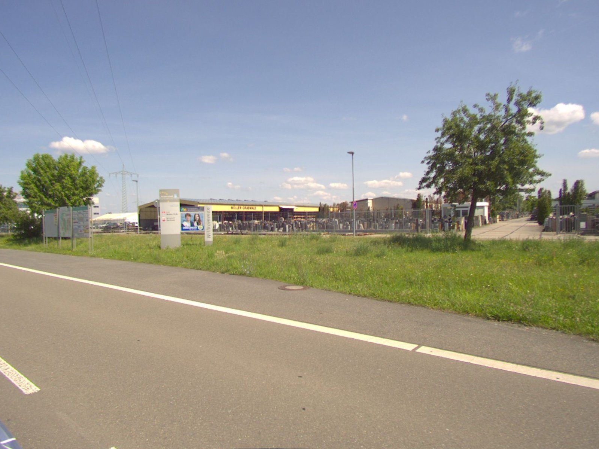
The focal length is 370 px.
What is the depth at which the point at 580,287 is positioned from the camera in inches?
296

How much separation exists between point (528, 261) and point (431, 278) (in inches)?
149

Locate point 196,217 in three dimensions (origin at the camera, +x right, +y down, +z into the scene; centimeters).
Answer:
(-533, -37, 1892)

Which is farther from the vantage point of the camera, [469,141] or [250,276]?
[469,141]

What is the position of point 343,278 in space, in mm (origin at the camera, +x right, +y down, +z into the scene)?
(1202, 1449, 10490)

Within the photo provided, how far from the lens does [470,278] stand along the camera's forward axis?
892cm

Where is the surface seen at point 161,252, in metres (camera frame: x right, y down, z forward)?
(-6.88, 1.38, 18.23)

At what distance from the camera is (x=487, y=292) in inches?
318

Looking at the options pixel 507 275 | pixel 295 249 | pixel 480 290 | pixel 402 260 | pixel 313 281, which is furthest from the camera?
pixel 295 249

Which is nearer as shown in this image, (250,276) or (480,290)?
(480,290)

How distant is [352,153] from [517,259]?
19.0 meters

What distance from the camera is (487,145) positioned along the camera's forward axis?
557 inches

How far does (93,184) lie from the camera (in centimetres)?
3049

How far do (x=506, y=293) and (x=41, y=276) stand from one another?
13302 millimetres

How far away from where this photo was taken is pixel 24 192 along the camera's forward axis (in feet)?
93.8

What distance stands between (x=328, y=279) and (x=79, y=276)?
7973mm

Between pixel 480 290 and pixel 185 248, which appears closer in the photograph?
pixel 480 290

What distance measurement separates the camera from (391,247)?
1539 centimetres

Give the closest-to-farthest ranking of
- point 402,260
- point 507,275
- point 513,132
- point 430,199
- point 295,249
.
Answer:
point 507,275
point 402,260
point 513,132
point 295,249
point 430,199

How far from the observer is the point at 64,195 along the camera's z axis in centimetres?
2811

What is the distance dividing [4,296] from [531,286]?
11447 mm

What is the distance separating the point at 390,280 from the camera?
9.48 metres

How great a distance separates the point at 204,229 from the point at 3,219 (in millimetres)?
29699
